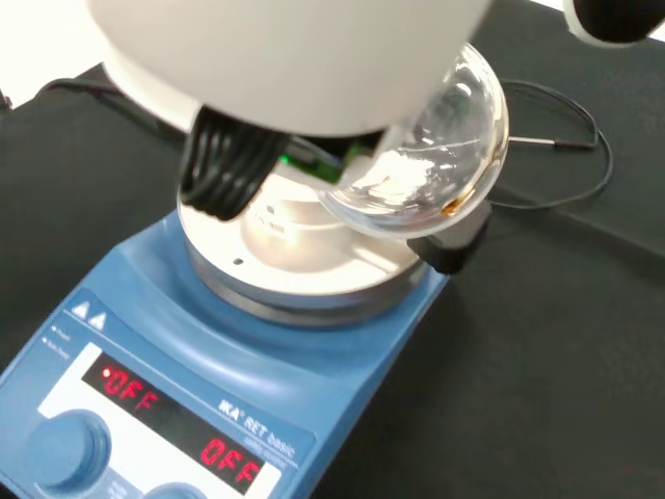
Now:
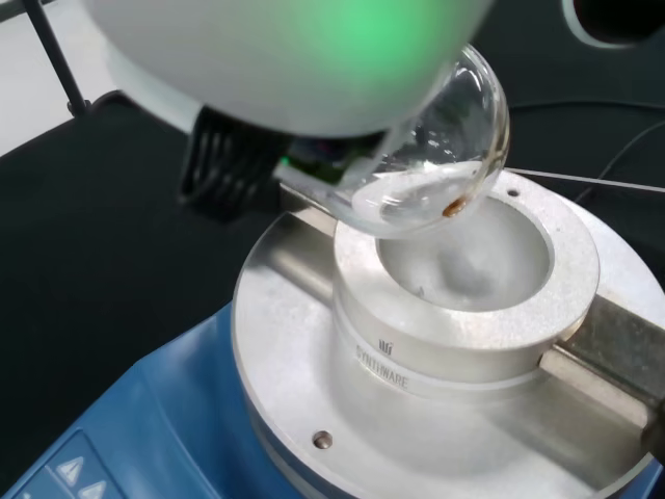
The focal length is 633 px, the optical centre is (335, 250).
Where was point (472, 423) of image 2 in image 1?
[323, 248]
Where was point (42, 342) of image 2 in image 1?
[31, 261]
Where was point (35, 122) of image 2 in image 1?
out of view
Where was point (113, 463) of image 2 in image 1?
[109, 302]
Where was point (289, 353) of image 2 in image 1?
[215, 223]
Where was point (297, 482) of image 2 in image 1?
[226, 293]
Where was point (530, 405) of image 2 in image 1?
[355, 237]
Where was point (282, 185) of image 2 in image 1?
hidden
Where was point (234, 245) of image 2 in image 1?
[168, 189]
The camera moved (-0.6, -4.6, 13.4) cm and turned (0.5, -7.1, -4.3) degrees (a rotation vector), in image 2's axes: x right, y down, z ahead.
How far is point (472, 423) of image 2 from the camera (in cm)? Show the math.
Same point in image 1: (323, 248)
Lens distortion: small
Corrected for the turn = (323, 248) rotated by (-0.5, 7.1, 4.3) degrees = (402, 256)
Disparity in y = 256 - 423 = -167 px
Pixels from centre = 256 - 250 = 6 px
Depth = (focal length × move down - pixels from centre × move ahead) / disparity = (633 × (-4.6) - 6 × 13.4) / (-167) = (-2911.8 - 80.4) / (-167) = -2992.2 / (-167) = 17.9 cm
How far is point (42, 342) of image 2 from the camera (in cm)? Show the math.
Same point in image 1: (31, 261)
Lens distortion: small
Corrected for the turn = (31, 261) rotated by (-0.5, 7.1, 4.3) degrees = (122, 247)
Disparity in y = 247 - 342 = -95 px
Pixels from centre = 247 - 250 = -3 px
Depth = (focal length × move down - pixels from centre × move ahead) / disparity = (633 × (-4.6) - (-3) × 13.4) / (-95) = (-2911.8 - (-40.2)) / (-95) = -2871.6 / (-95) = 30.2 cm
